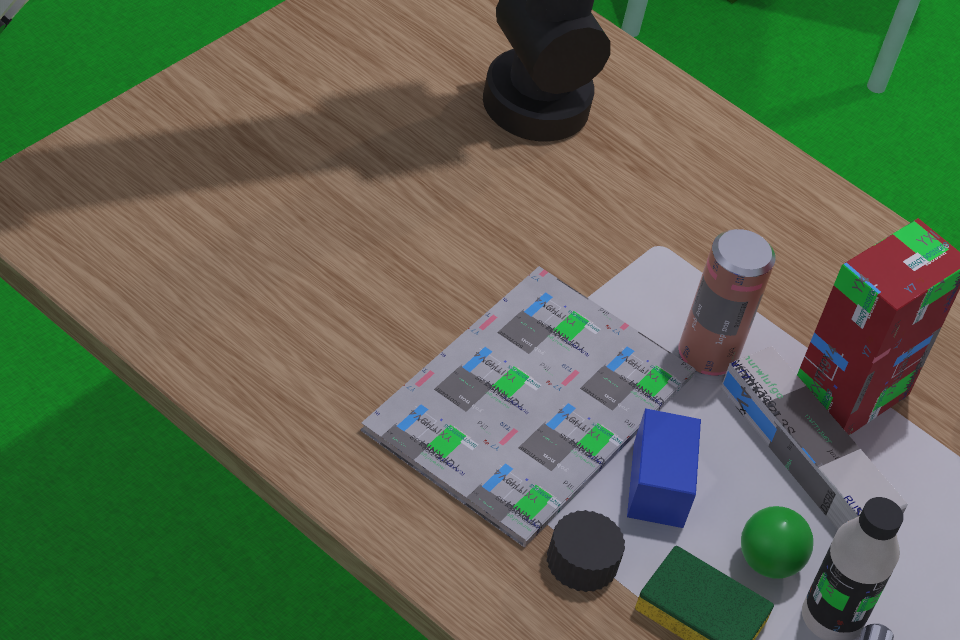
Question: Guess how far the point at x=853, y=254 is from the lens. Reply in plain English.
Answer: The estimated depth of the point at x=853, y=254 from the camera is 1.9 m.

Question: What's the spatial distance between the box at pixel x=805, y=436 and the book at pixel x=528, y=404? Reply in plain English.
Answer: The Euclidean distance from the box at pixel x=805, y=436 to the book at pixel x=528, y=404 measures 0.2 m.

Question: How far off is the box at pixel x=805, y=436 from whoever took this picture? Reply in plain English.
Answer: The box at pixel x=805, y=436 lies at roughly 1.7 m from the camera.

